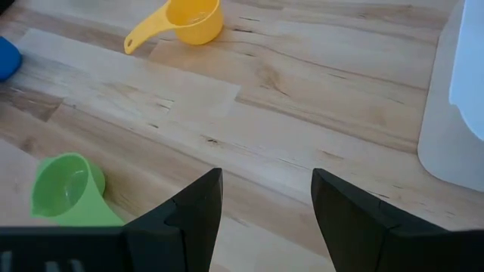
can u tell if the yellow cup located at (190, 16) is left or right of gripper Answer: Confirmed: left.
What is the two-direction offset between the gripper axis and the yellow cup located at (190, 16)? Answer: In the end effector's frame, pointing the fingers straight at the yellow cup located at (190, 16) calls for a shift of 8.4 cm to the left and 9.4 cm up.
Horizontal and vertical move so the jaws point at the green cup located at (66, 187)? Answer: Just 20.8 cm to the left and 8.9 cm down.
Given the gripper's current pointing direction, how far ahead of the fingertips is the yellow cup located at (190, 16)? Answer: 26.7 cm in the pointing direction.
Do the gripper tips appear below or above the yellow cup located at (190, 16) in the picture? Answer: In the picture, the gripper tips are below the yellow cup located at (190, 16).
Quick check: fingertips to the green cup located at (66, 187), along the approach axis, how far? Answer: Close to 13.5 cm.
